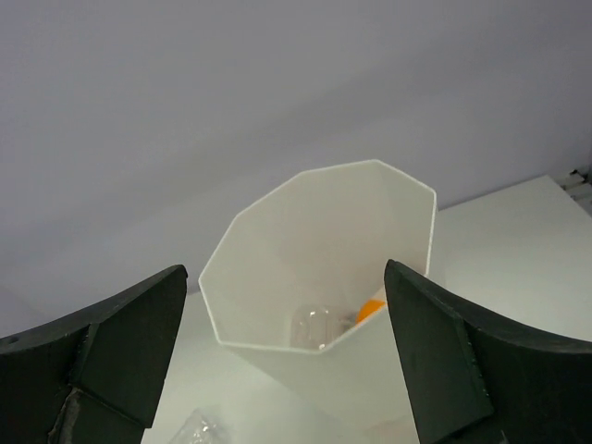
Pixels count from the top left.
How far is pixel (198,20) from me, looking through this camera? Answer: 482 millimeters
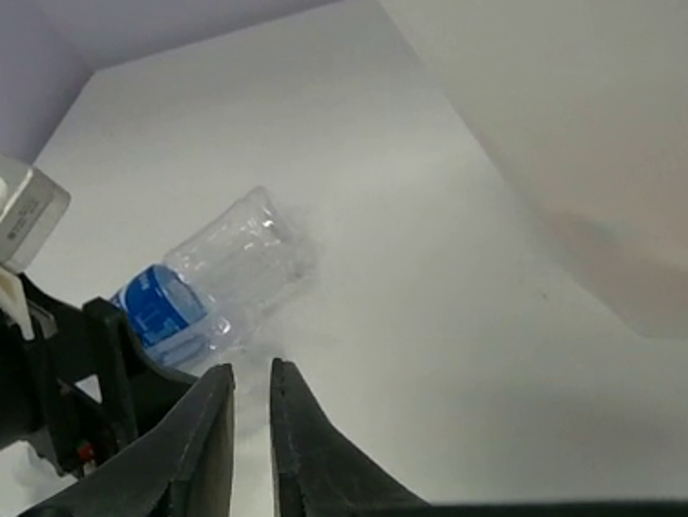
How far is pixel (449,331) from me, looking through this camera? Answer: 418 millimeters
